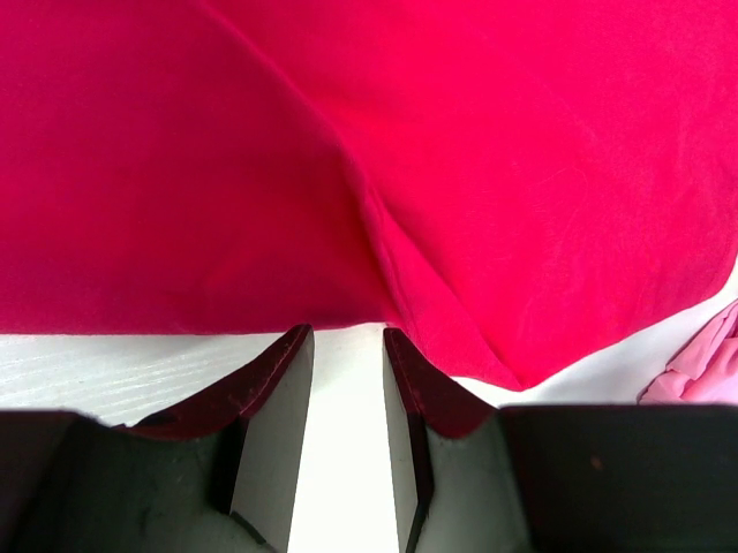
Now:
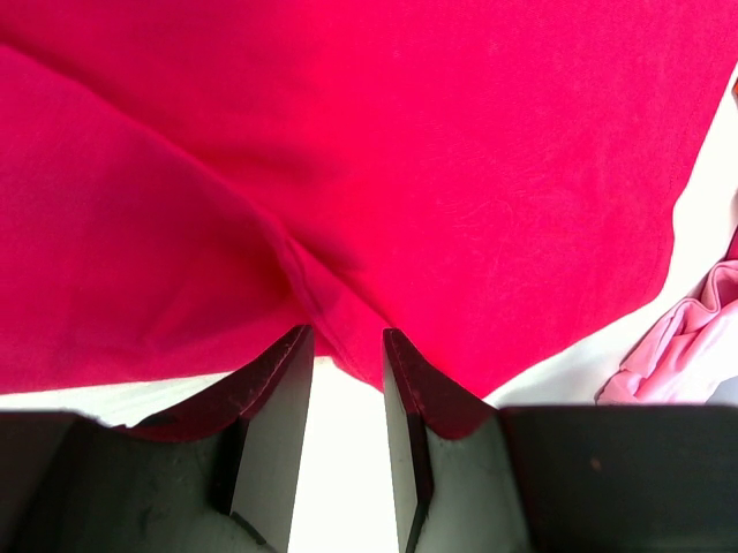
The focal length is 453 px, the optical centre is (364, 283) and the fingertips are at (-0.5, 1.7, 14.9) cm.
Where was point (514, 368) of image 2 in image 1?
[569, 357]
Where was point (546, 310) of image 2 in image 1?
[607, 296]
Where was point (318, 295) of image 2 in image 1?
[394, 253]
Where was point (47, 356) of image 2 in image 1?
[100, 293]
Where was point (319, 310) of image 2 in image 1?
[394, 269]
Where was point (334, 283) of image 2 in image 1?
[406, 244]
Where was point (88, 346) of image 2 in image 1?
[141, 288]
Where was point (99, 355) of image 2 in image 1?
[153, 299]
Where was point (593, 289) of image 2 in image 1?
[656, 277]
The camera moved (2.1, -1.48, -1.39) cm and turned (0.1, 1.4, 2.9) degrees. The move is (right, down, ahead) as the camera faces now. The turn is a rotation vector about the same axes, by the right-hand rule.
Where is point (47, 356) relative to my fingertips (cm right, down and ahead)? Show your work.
In image 1: (100, 293)
Lens distortion: small
With the camera's turn undone = (100, 293) rotated by (-0.1, -1.4, -2.9) degrees = (86, 308)
Disparity in y = 308 - 356 = -48 px
Pixels from centre = 308 - 283 = 25 px
Depth = (focal length * move down - pixels from centre * move ahead) / disparity = (453 * (-1.48) - 25 * (-1.39)) / (-48) = (-670.44 - (-34.75)) / (-48) = -635.69 / (-48) = 13.2 cm
Right of the camera ~ -9.4 cm
Down from the camera ~ 2.2 cm
From the fingertips = (right, down, depth) - fingertips = (-9.4, 2.2, 13.2) - (-0.5, 1.7, 14.9) = (-8.9, 0.5, -1.7) cm
If I closed now, would that point be between the fingertips? no
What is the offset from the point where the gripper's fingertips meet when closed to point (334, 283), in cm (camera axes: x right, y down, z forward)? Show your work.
In image 1: (406, 244)
Lens distortion: small
With the camera's turn undone = (406, 244) rotated by (-0.1, -1.4, -2.9) degrees = (393, 243)
Disparity in x = 393 - 334 = 59 px
Pixels from centre = 393 - 364 = 29 px
Depth = (focal length * move right - pixels from centre * move ahead) / disparity = (453 * 2.1 - 29 * (-1.39)) / 59 = (951.3 - (-40.31)) / 59 = 991.61 / 59 = 16.8 cm
Right of the camera = (x - centre x) * depth / focal length = (334 - 364) * 16.8 / 453 = -1.1 cm
Down from the camera = (y - centre y) * depth / focal length = (283 - 283) * 16.8 / 453 = 0.0 cm
From the fingertips = (right, down, depth) - fingertips = (-1.1, 0.0, 16.8) - (-0.5, 1.7, 14.9) = (-0.6, -1.7, 1.9) cm
If I closed now, would that point be between the fingertips? no
